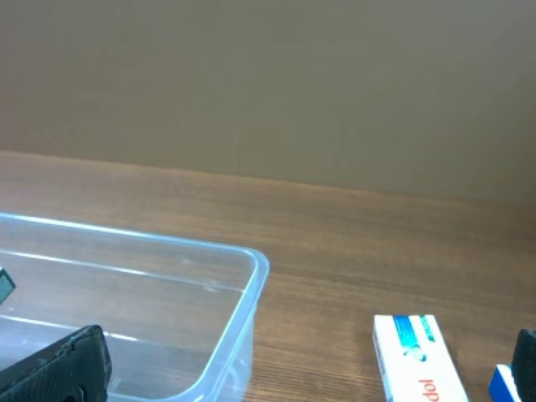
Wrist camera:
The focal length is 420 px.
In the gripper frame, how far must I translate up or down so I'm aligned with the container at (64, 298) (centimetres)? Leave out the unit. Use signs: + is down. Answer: 17.3
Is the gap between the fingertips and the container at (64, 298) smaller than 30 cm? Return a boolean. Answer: false
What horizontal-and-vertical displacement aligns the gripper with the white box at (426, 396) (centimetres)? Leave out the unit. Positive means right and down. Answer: [6.9, 17.2]
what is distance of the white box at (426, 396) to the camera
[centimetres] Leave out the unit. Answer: 28.5
